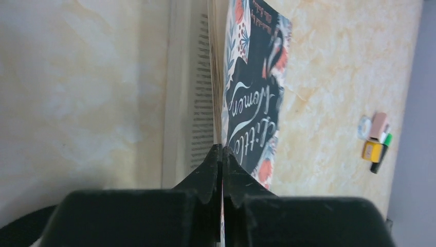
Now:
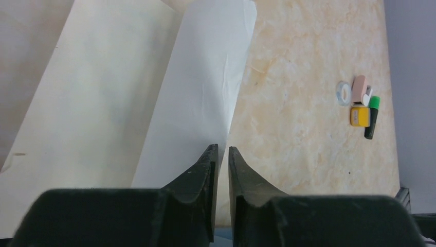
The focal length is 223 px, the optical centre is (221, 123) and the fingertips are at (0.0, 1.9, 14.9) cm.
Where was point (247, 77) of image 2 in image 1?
[291, 103]
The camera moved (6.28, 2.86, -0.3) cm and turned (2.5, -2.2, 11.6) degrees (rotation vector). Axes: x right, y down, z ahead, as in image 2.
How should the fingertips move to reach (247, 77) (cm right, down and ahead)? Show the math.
Match in image 1: (291, 103)
Lens distortion: small
Corrected for the turn = (291, 103) rotated by (-2.5, 2.2, -11.6) degrees = (296, 98)
Parallax in x = 296 - 247 = 49 px
Pixels from centre = 296 - 221 = 75 px
Depth = (focal length · move right - pixels from centre · move ahead) / parallax = (223 · 6.28 - 75 · (-0.3)) / 49 = (1400.44 - (-22.5)) / 49 = 1422.94 / 49 = 29.0 cm
Right of the camera = (x - centre x) · depth / focal length = (247 - 221) · 29.0 / 223 = 3.4 cm
Down from the camera = (y - centre y) · depth / focal length = (77 - 123) · 29.0 / 223 = -6.0 cm
From the fingertips = (right, down, depth) - fingertips = (3.4, -6.0, 29.0) - (0.0, 1.9, 14.9) = (3.4, -7.9, 14.1) cm
Would the fingertips close on that exact spot? no
